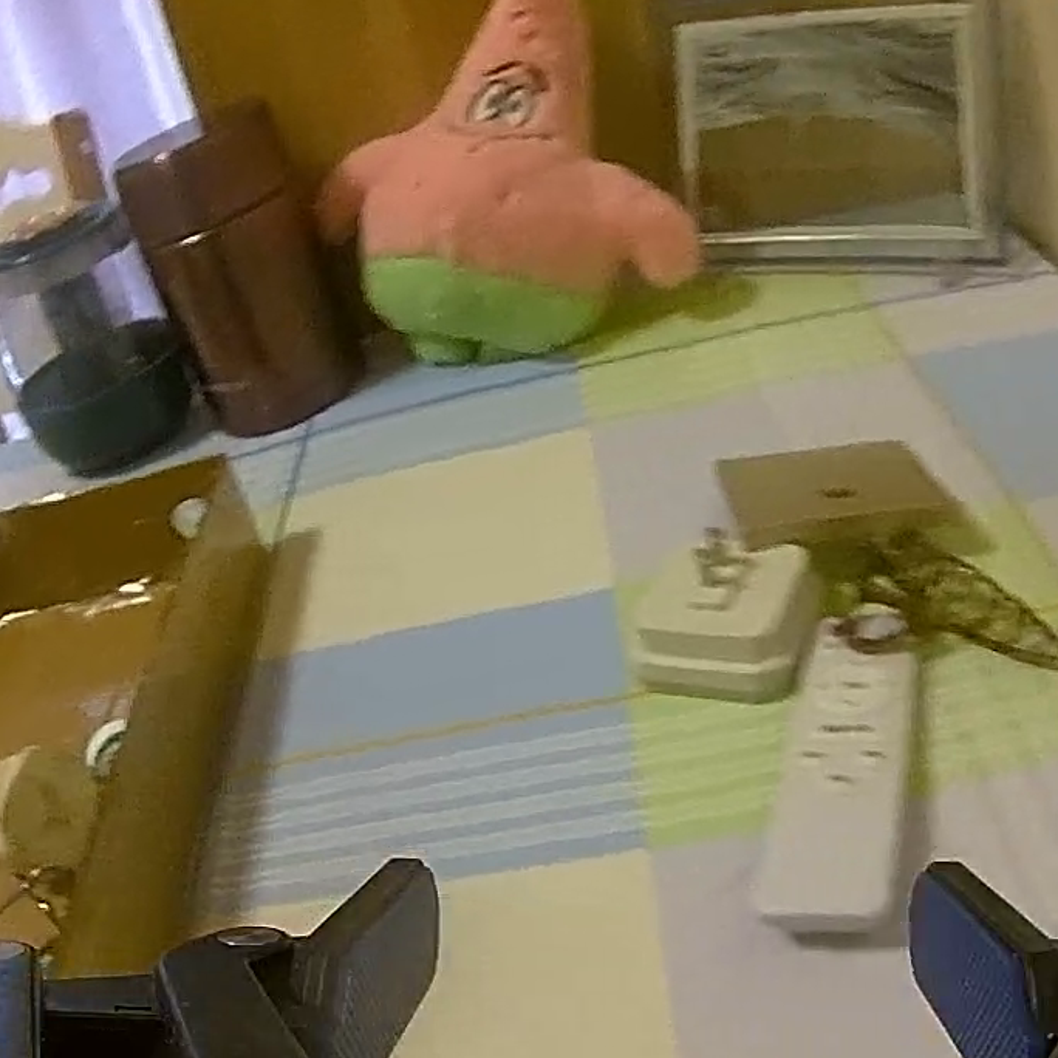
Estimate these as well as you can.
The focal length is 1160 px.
Please state which is smaller in reality, the small bottle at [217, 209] or the white remote. Answer in JSON.
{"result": "white remote"}
hey, in this photo is the white remote on the left or right side of the small bottle? Answer in JSON.
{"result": "right"}
Which way in the image, up or down, should the robot move the small bottle to put it at the white remote? Answer in JSON.
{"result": "down"}
If a person carried the white remote to the small bottle, would they be moving it farther from the camera or closer to the camera? Answer in JSON.
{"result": "farther"}
